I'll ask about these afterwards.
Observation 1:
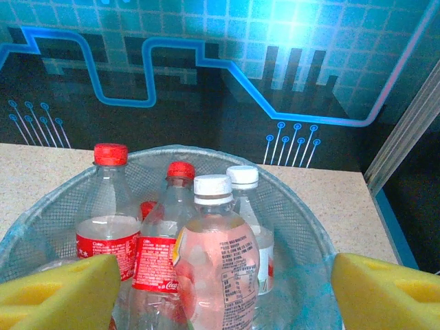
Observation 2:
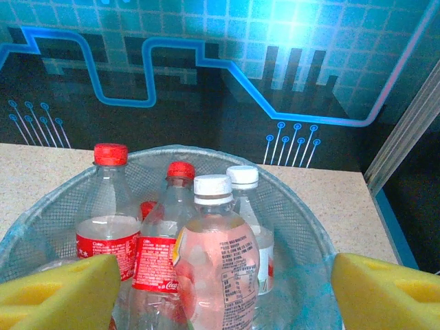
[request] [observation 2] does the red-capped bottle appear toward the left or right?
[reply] left
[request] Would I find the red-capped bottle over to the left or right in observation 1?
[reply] left
